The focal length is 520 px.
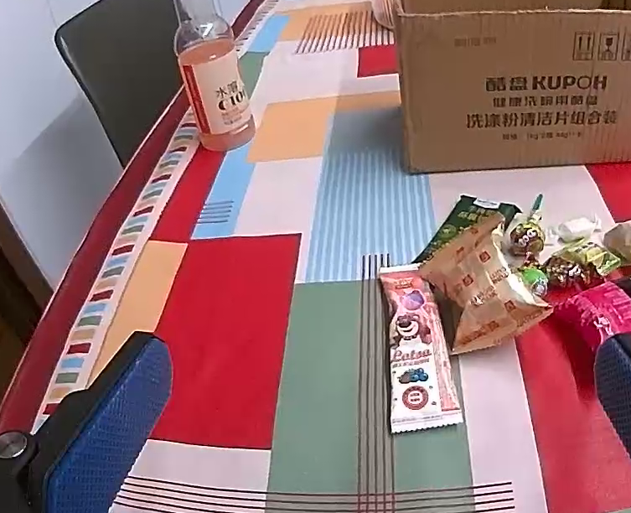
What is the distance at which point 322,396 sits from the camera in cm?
30.7

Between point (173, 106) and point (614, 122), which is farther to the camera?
point (173, 106)

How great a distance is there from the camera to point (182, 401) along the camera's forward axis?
1.048 ft

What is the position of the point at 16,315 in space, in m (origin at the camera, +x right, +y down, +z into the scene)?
(-0.750, 0.167, 1.132)

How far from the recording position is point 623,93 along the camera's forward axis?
0.35 meters

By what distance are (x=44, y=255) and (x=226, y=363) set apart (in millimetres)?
928

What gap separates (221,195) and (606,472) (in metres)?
0.39

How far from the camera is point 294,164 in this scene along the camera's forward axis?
19.60 inches

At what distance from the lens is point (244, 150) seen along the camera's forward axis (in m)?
0.53

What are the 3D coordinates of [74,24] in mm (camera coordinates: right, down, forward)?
(-463, -409, 816)

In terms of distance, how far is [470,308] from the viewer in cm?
29.4

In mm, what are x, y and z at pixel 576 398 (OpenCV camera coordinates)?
(149, 87, 266)

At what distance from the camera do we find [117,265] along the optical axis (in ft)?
1.40

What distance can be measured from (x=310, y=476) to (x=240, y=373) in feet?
0.29

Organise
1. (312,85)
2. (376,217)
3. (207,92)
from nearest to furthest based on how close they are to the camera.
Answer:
(376,217)
(207,92)
(312,85)

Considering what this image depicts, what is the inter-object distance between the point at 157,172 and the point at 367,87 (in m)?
0.27

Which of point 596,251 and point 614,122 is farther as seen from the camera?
point 614,122

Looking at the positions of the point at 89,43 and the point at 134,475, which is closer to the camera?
the point at 134,475

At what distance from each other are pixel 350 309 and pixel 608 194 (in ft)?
0.79

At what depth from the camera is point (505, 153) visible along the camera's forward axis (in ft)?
1.37

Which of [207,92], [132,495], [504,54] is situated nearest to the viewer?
[132,495]

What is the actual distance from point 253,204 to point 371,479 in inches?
10.73

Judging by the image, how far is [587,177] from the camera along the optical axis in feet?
1.32
